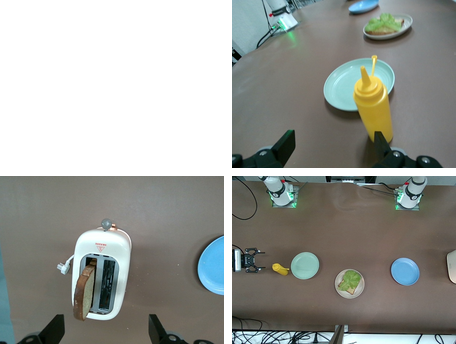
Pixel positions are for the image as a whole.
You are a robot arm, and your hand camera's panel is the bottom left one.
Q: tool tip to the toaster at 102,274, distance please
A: Approximately 0.175 metres.
